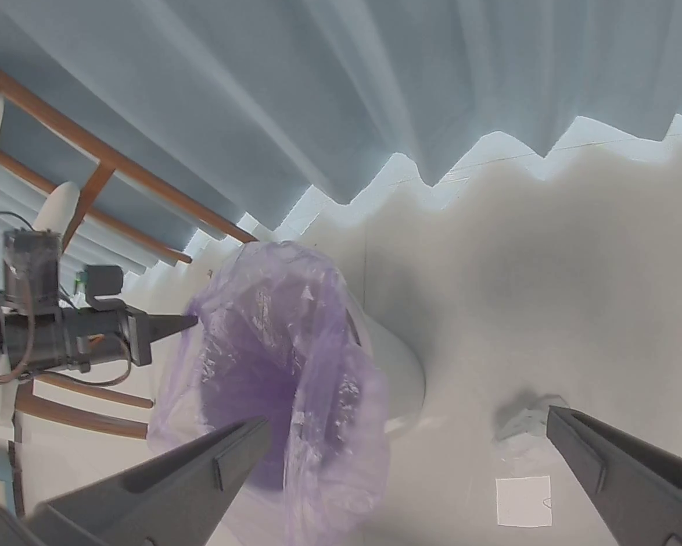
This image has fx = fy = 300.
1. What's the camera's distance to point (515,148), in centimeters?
50.3 centimeters
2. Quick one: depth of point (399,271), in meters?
0.534 meters
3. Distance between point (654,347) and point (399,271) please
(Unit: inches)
17.1 inches
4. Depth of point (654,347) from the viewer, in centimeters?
26.6 centimeters
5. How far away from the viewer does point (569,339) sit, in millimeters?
342 millimeters
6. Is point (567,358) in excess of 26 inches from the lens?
no
